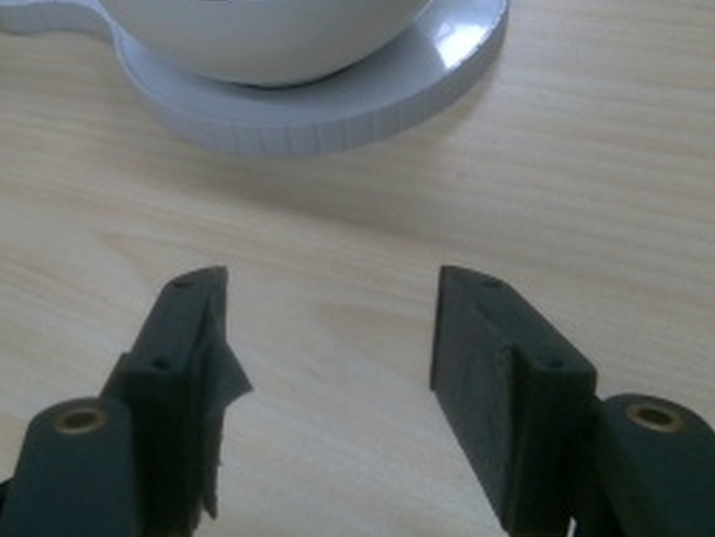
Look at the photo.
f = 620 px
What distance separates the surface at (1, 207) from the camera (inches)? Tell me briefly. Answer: The distance from the camera to the surface at (1, 207) is 8.8 inches.
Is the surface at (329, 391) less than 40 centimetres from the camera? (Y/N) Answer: Y.
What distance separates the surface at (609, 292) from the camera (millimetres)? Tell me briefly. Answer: The surface at (609, 292) lies at roughly 188 millimetres from the camera.
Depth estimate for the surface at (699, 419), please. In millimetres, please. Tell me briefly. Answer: The surface at (699, 419) lies at roughly 74 millimetres from the camera.
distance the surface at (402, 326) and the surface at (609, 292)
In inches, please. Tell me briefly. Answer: The distance from the surface at (402, 326) to the surface at (609, 292) is 2.4 inches.
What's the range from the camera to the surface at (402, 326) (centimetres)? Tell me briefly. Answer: The distance from the camera to the surface at (402, 326) is 18.5 centimetres.
